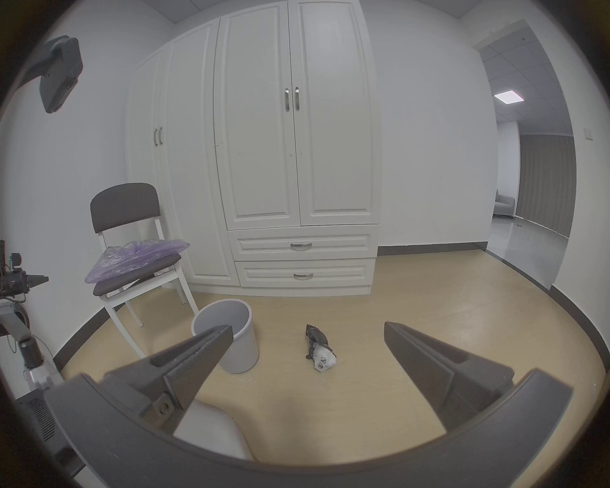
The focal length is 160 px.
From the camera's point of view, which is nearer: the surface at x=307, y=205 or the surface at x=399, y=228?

That would be the surface at x=307, y=205.

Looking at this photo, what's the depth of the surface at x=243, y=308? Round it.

I'd estimate 61 cm.

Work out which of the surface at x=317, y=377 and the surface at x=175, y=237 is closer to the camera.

Looks like the surface at x=317, y=377.

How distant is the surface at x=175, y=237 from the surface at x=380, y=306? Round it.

My estimate is 131 cm.

